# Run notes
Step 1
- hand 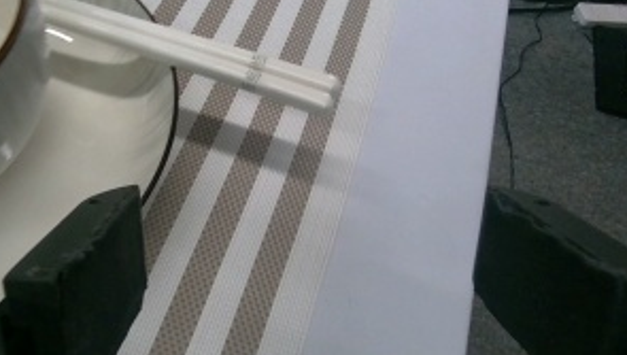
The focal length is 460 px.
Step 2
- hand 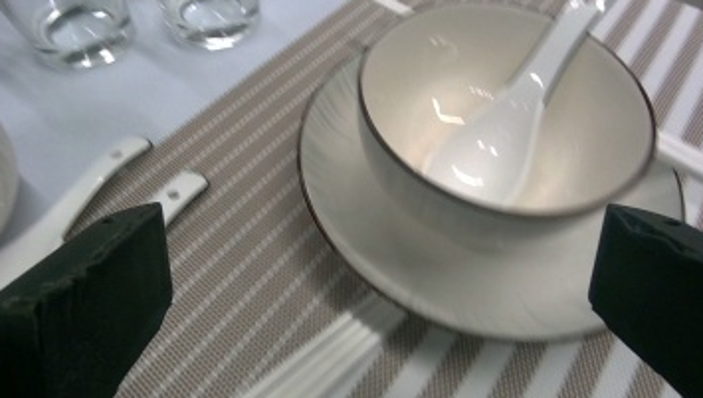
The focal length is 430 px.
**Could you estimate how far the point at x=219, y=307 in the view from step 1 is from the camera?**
6.3 inches.

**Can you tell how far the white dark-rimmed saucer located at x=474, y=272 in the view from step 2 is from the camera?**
7.9 inches.

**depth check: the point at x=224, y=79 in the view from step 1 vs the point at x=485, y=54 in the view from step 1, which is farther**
The point at x=485, y=54 in the view from step 1.

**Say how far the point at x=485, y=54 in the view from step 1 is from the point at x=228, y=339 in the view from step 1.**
7.5 inches.

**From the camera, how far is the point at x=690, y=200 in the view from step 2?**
9.3 inches.

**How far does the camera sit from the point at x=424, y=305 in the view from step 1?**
6.8 inches.

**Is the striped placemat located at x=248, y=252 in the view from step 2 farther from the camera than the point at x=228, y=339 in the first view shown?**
Yes.

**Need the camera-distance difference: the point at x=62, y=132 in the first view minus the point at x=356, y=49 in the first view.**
-2.3 inches.

